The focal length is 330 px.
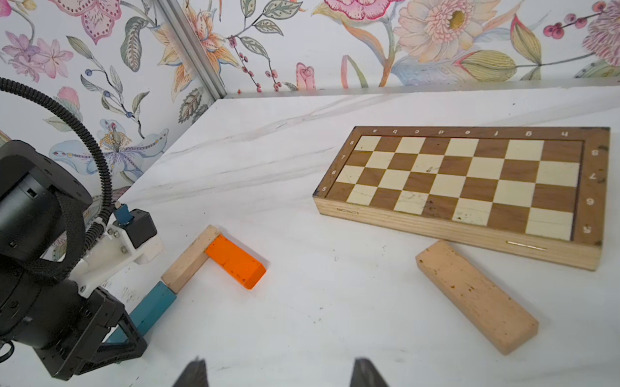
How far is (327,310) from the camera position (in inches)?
12.41

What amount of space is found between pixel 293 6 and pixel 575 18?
37.8 cm

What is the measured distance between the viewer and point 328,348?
11.44 inches

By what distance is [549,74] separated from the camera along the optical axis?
17.84 inches

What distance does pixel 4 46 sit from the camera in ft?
1.628

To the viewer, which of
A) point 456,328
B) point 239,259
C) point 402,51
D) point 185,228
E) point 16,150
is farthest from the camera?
point 402,51

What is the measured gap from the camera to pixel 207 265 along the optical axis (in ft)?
1.347

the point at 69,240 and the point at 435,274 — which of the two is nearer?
the point at 69,240

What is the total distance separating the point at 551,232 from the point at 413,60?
13.29 inches

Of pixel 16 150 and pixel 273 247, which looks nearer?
pixel 16 150

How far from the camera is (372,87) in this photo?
58.7 centimetres

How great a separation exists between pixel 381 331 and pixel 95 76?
2.146ft

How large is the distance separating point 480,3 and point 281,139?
31.6 cm

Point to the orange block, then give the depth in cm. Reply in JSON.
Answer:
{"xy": [234, 262], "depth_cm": 38.0}

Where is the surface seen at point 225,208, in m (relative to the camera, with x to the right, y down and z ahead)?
(-0.129, 0.020, 0.481)

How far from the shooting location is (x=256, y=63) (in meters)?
0.684

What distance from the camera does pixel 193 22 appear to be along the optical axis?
2.285ft

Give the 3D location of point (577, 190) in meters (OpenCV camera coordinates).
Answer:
(0.207, -0.002, 0.283)
